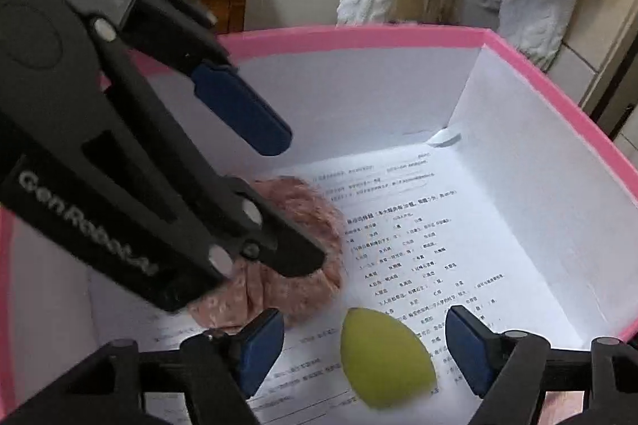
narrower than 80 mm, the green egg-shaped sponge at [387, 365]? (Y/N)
Y
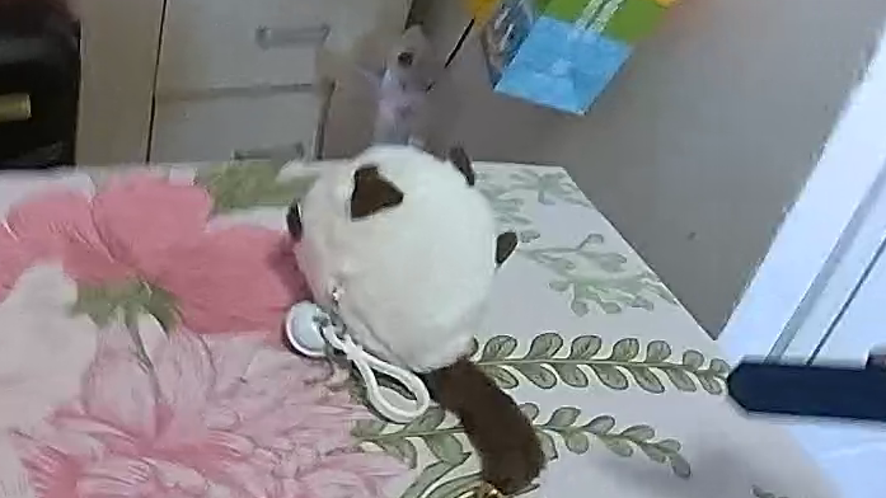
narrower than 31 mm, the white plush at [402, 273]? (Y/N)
N
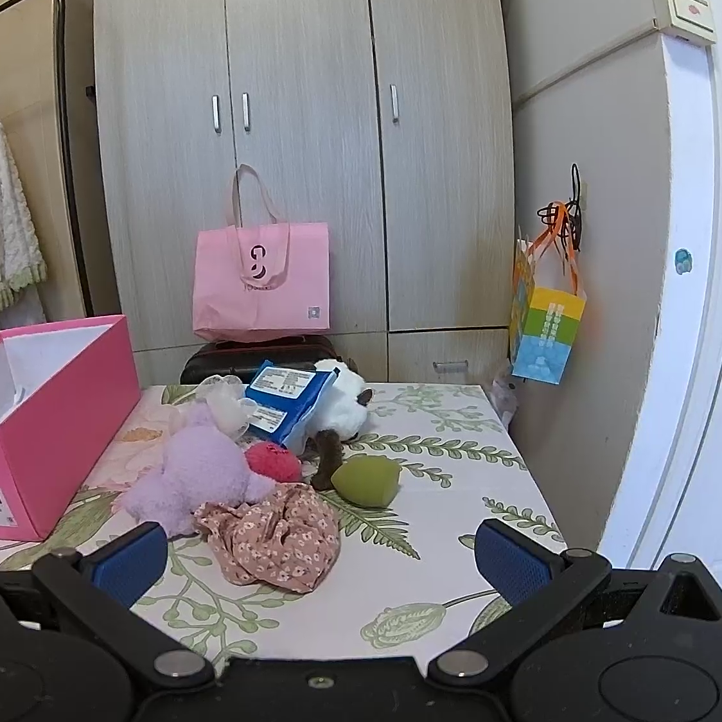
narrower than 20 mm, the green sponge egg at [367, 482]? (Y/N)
N
